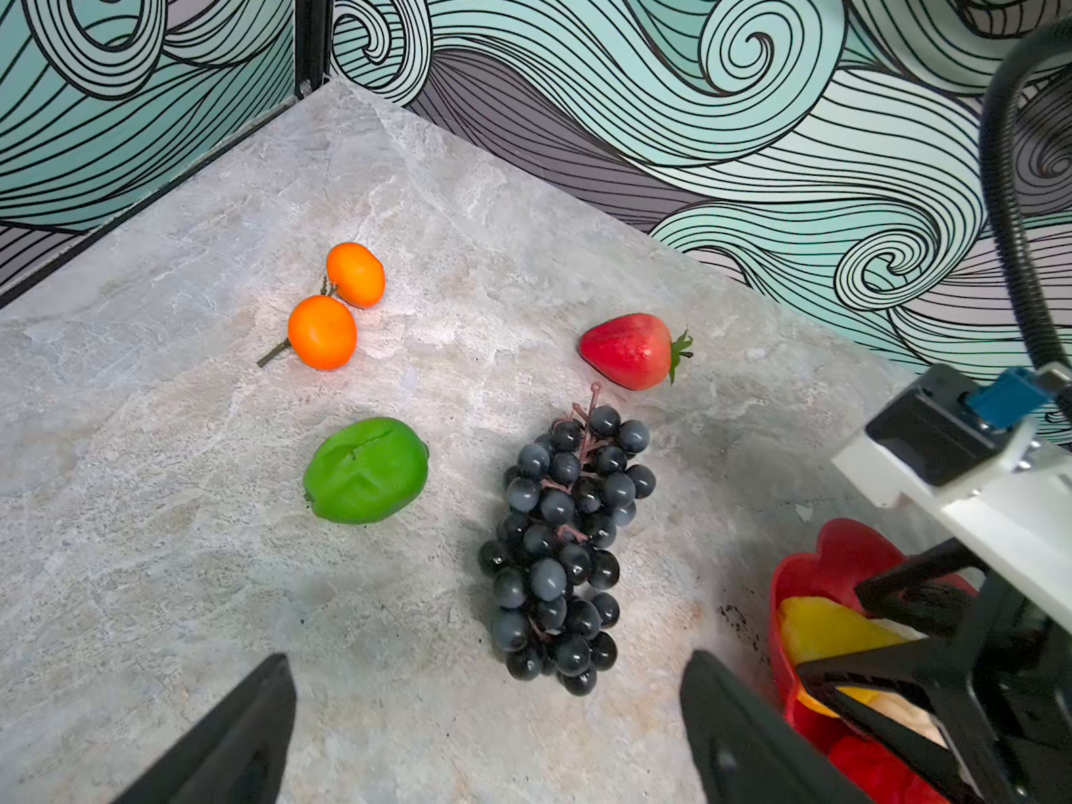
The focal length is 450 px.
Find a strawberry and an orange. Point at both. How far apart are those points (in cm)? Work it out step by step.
Strawberry: at (630, 349), depth ≈ 35.9 cm
Orange: at (355, 270), depth ≈ 31.3 cm
Offset across the image ≈ 20.8 cm
Depth offset = 35.9 - 31.3 = 4.6 cm
Straight-line distance = √(offset across the image² + depth offset²) = √(20.8² + 4.6²) = 21.3 cm
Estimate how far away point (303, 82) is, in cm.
53.7
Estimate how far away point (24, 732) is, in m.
0.17
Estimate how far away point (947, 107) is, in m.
0.44
